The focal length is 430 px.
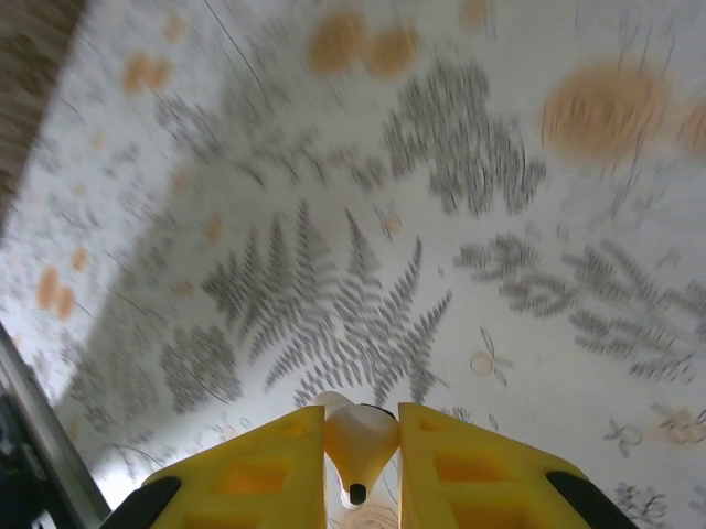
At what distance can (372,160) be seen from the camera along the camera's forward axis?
0.695ft

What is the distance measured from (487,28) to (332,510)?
0.226 meters

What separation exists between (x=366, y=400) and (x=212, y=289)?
12.3 centimetres

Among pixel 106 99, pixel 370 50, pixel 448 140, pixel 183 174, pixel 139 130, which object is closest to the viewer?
pixel 448 140

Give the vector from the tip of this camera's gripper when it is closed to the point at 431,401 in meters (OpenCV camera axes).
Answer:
(0.030, 0.020, 0.082)

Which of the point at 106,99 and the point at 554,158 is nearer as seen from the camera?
the point at 554,158

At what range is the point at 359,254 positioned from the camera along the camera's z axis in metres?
0.206

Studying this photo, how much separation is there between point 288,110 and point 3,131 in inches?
17.43

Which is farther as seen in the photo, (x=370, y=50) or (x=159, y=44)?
(x=159, y=44)

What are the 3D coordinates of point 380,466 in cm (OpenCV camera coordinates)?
(0.5, 4.4, 9.3)

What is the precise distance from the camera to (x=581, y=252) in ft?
0.507

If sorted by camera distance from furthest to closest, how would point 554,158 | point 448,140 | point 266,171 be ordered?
1. point 266,171
2. point 448,140
3. point 554,158

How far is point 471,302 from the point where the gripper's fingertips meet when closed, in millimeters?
94

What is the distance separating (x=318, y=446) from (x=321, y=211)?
16.2cm

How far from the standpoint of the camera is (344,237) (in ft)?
0.698

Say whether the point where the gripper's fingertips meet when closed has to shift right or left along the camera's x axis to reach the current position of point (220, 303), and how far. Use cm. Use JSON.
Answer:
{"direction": "left", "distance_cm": 8.1}

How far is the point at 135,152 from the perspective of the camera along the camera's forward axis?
338 mm

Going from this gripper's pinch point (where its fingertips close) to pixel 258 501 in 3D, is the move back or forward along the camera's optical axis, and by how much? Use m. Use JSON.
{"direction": "back", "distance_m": 0.035}

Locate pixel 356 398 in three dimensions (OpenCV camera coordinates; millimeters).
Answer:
(0, 61, 194)

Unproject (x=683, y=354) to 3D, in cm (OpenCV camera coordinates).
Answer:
(10.3, 2.8, 13.4)

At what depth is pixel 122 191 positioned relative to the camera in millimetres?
337

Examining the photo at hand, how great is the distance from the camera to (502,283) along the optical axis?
0.168 metres

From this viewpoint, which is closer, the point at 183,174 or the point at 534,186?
the point at 534,186

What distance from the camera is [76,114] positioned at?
1.346ft

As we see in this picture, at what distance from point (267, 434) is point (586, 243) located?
131 mm

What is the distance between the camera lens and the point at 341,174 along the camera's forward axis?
8.70 inches

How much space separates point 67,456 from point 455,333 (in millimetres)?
312
